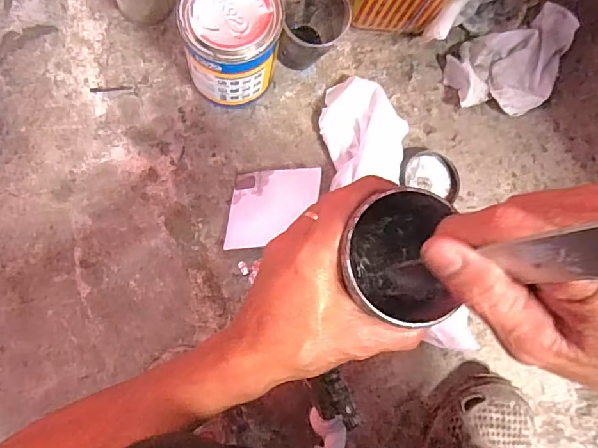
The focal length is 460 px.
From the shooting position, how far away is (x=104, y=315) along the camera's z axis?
1.724 feet

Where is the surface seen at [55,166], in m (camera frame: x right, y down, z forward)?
(-0.301, -0.071, 0.524)

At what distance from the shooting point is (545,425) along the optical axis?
631 millimetres

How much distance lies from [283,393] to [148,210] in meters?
0.277

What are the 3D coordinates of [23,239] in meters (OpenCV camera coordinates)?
(-0.331, 0.019, 0.510)

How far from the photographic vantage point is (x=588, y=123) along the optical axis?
627mm

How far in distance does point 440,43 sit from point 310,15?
0.181 m

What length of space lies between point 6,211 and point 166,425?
383mm

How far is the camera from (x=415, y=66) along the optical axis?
23.55 inches

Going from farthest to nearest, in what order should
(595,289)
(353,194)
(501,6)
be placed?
(501,6)
(353,194)
(595,289)

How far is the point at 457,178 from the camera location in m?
0.597

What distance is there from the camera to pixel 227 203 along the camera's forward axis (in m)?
0.555

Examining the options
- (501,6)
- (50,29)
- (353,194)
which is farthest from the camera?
(501,6)

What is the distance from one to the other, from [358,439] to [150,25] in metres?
0.572

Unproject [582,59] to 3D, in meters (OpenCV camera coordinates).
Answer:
(0.351, -0.210, 0.620)

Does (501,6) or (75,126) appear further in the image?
(501,6)

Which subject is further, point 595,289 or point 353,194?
point 353,194

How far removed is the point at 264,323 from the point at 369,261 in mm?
83

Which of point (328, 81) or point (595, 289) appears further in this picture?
point (328, 81)

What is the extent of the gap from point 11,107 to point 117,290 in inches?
10.32

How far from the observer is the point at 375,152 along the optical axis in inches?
21.55

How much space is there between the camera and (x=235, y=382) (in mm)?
280

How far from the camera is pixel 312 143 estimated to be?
575 mm
